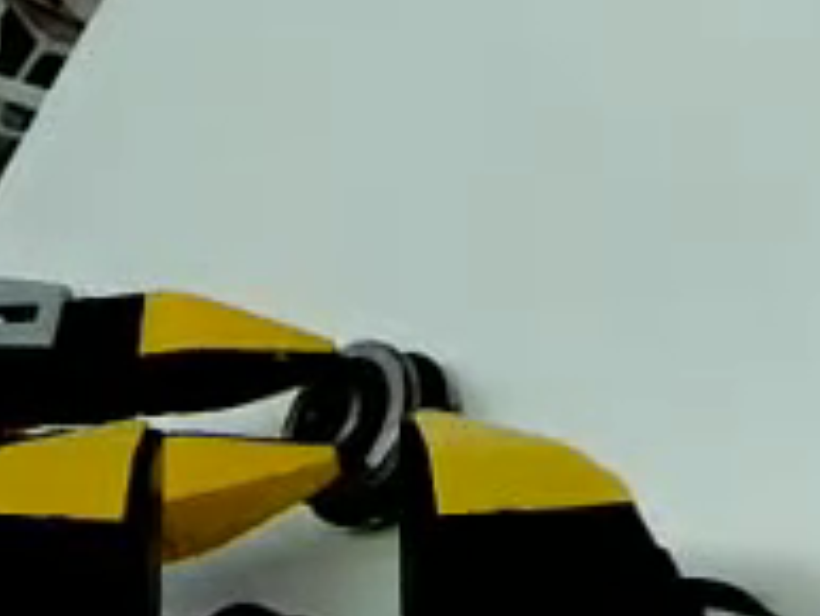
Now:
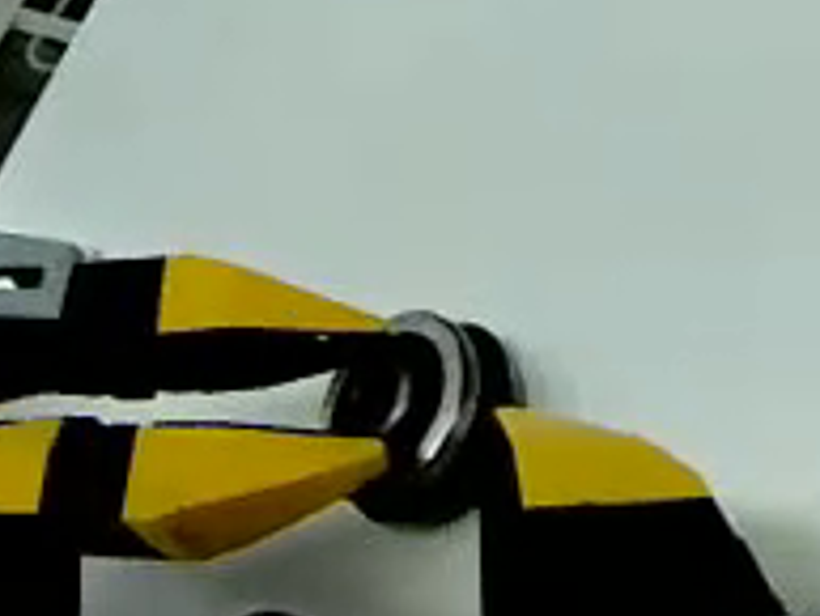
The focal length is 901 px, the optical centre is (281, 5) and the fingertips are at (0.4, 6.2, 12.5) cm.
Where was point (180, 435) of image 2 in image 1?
[181, 444]
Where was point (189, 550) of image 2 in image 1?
[173, 541]
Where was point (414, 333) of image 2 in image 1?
[364, 358]
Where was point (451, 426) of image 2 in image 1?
[394, 438]
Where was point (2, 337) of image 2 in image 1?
[3, 364]
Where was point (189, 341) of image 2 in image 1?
[167, 362]
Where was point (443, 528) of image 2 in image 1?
[382, 533]
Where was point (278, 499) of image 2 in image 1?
[248, 501]
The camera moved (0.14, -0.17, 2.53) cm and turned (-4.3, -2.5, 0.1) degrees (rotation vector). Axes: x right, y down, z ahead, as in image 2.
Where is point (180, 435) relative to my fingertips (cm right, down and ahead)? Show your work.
Match in image 1: (181, 444)
Lens distortion: too large to triangulate
Depth by eye ≈ 15.0 cm
Right of the camera ≈ -1.8 cm
Down from the camera ≈ 7.8 cm
Offset = (right, down, depth) − fingertips = (-1.8, 7.8, 15.0) − (0.4, 6.2, 12.5) = (-2.2, 1.6, 2.5) cm
If I closed now, would that point be between the fingertips? no
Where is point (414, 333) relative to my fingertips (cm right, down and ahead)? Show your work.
Match in image 1: (364, 358)
Lens distortion: significant, but it mostly cancels in the depth
With the camera's turn undone = (364, 358) rotated by (4.3, 2.5, -0.1) degrees = (402, 283)
Parallax in y = 283 − 333 = -50 px
Pixels from centre = 283 − 5 = 278 px
Depth = (focal length × move down − pixels from centre × move ahead) / parallax = (901 × (-0.17) − 278 × 2.53) / (-50) = (-153.17 − 703.34) / (-50) = -856.51 / (-50) = 17.1 cm
Right of the camera ≈ 2.7 cm
Down from the camera ≈ 6.6 cm
Offset = (right, down, depth) − fingertips = (2.7, 6.6, 17.1) − (0.4, 6.2, 12.5) = (2.3, 0.4, 4.6) cm
If I closed now, would that point be between the fingertips? no
